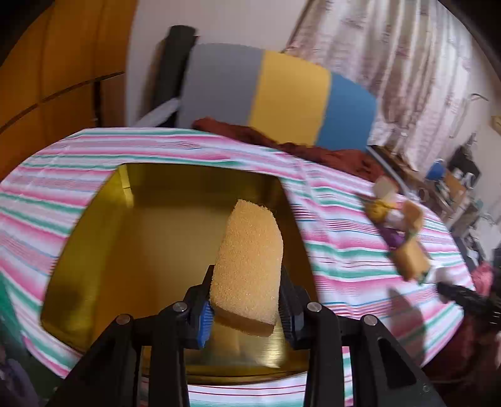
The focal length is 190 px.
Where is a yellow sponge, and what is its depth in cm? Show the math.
Pixel: (246, 277)
Edges: (215, 261), (280, 273)
Apparent span = √((280 − 215)² + (273 − 261)²) = 66 px
Physical span ≈ 3.4 cm
Distance from the camera = focal length × physical span / apparent span = 190 × 3.4 / 66 = 9.8 cm
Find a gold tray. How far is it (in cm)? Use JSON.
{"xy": [147, 239], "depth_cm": 23.4}
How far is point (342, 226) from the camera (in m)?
0.338
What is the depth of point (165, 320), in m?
0.068
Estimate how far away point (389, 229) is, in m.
0.341
